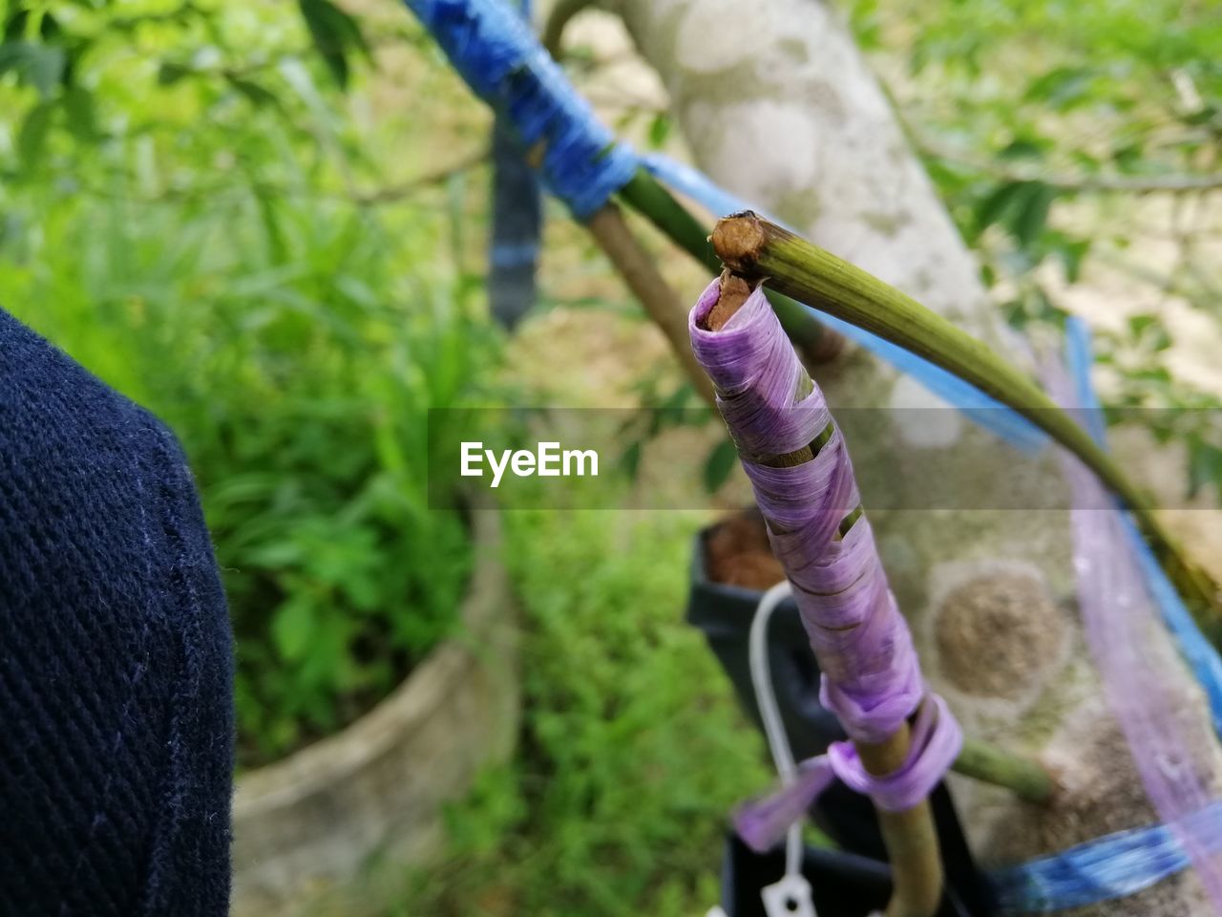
closest between the surface at (725, 302) and the white string at (775, 712): the surface at (725, 302)
the surface at (886, 656)/the green stem at (705, 254) farther from lens: the green stem at (705, 254)
the purple tape wrap at (820, 568) camera distance: 10 in
distance from camera to the surface at (107, 689): 10 in
the surface at (506, 200) depth: 21 in
